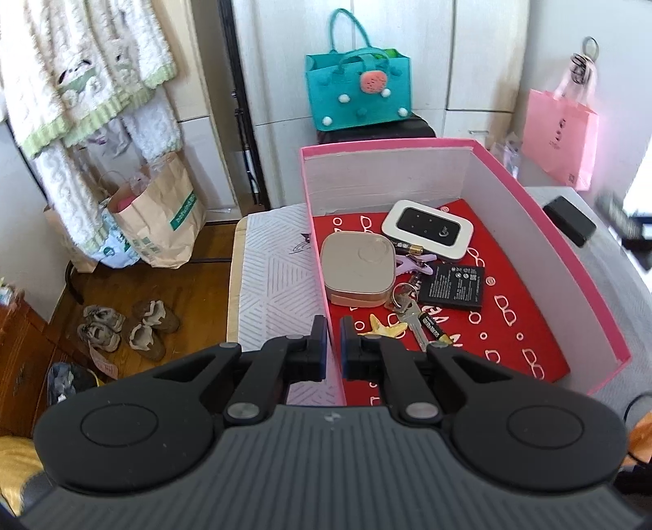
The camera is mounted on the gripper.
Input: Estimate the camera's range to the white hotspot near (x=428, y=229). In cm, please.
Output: About 33.0 centimetres from the camera.
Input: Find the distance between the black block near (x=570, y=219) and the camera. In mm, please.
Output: Close to 358 millimetres.
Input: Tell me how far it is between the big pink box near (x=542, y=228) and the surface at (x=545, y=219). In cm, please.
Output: Close to 0.9 centimetres.
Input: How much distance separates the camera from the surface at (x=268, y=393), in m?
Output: It's about 0.066 metres away.
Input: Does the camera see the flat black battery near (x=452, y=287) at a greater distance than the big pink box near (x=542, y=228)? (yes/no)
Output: yes
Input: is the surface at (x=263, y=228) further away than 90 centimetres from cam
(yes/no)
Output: no
